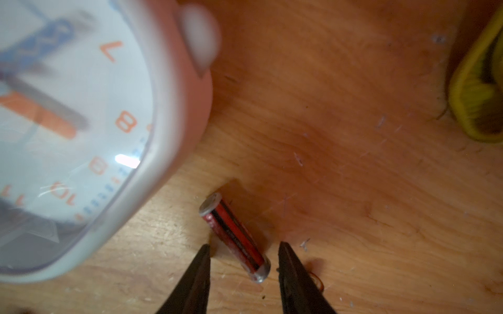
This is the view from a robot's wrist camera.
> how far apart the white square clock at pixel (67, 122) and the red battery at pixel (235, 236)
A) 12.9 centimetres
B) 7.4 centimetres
B) 7.4 centimetres
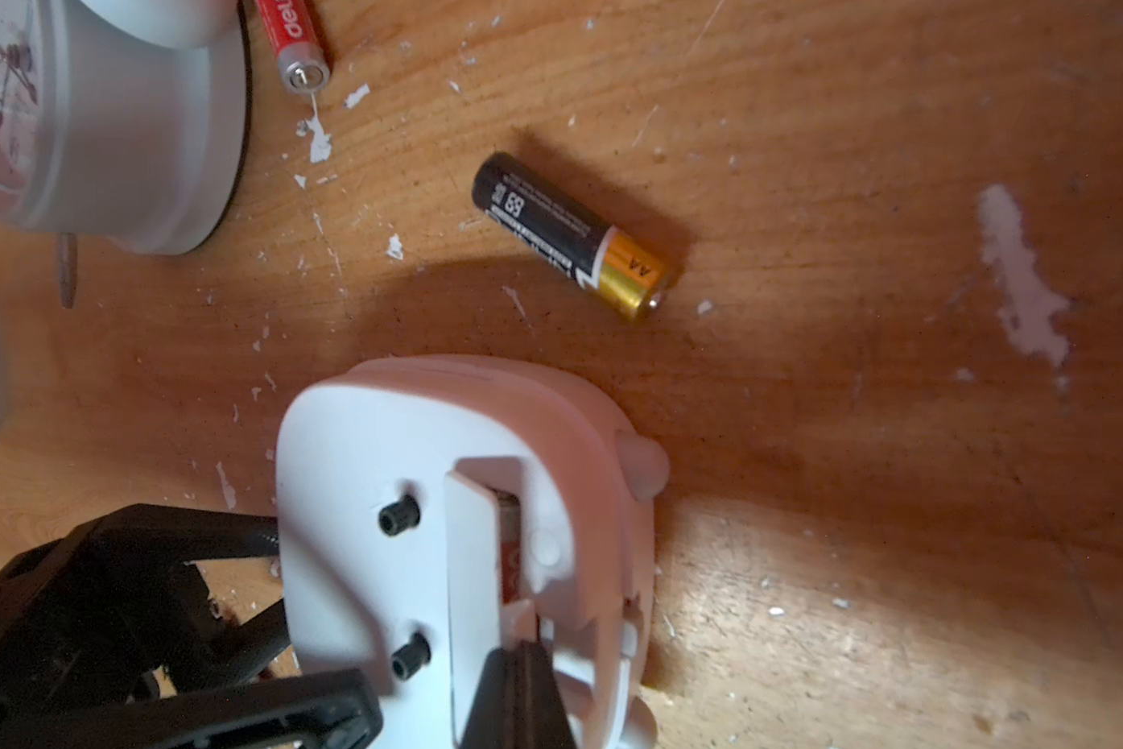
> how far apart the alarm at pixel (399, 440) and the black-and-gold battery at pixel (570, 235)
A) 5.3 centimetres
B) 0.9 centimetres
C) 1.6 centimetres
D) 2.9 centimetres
A) 5.3 centimetres
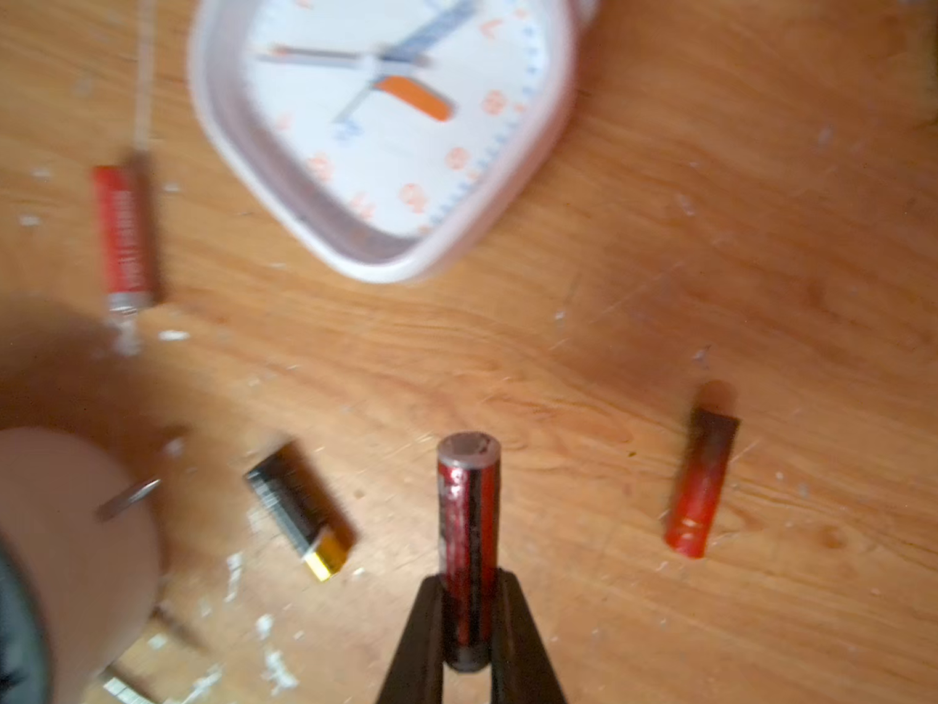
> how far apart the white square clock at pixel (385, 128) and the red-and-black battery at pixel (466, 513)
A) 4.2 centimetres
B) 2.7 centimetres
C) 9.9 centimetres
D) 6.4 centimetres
C) 9.9 centimetres
